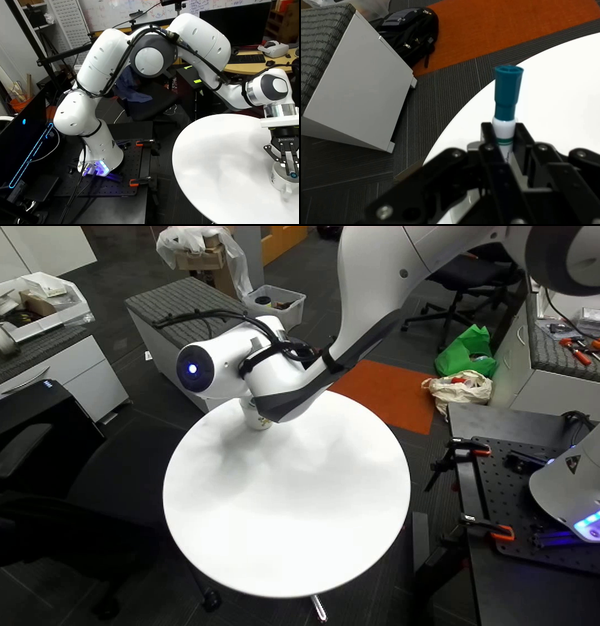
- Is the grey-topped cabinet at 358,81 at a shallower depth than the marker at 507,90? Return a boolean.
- false
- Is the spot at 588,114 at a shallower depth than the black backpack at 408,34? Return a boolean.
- true
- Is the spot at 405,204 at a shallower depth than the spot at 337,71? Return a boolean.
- true
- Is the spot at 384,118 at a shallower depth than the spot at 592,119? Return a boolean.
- false
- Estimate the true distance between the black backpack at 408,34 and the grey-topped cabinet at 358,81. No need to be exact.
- approximately 472mm
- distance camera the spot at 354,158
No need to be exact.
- approximately 1261mm
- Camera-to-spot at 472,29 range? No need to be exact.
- approximately 1354mm
